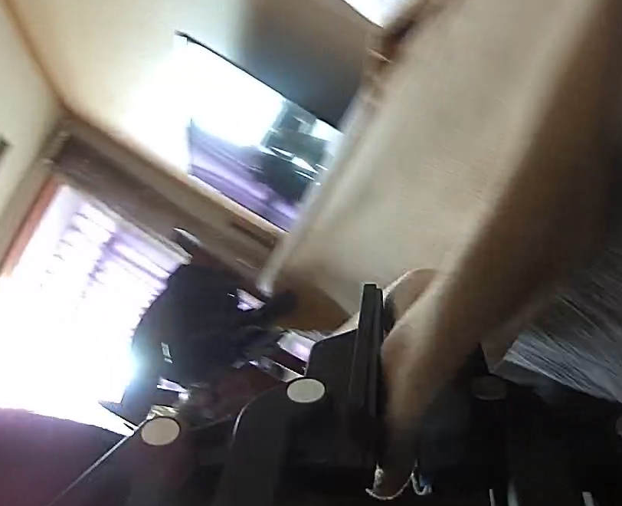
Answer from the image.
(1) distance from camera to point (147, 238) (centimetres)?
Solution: 320.4 centimetres
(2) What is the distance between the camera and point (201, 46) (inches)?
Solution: 52.0 inches
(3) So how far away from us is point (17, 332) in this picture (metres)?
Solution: 3.140 metres
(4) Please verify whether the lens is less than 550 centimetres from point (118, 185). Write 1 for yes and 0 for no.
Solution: 1
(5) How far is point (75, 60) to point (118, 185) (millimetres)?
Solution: 1282 millimetres
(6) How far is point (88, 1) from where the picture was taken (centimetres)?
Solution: 140.3 centimetres
